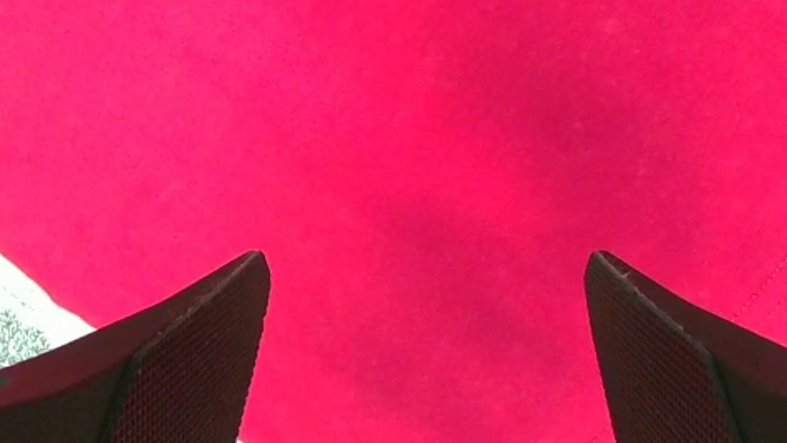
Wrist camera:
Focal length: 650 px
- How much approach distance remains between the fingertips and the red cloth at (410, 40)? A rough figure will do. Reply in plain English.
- The forward offset of the red cloth from the gripper's fingertips along the gripper's axis is 9 cm.
